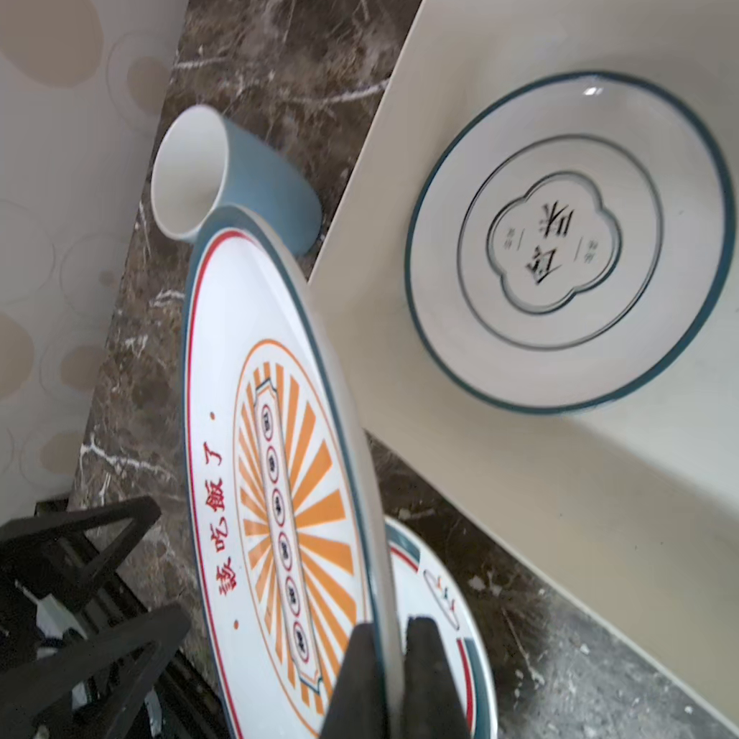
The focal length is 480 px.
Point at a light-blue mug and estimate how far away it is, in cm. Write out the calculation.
Location: (255, 179)
Edges: (152, 168), (310, 187)
Span in pixels = √((310 - 152)² + (187 - 168)²) = 159 px
True span ≈ 11.1 cm
Distance = focal length · true span / span in pixels = 480 · 11.1 / 159 = 33.5 cm
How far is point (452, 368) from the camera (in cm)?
30.1
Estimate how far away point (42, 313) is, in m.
0.568
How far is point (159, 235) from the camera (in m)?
0.523
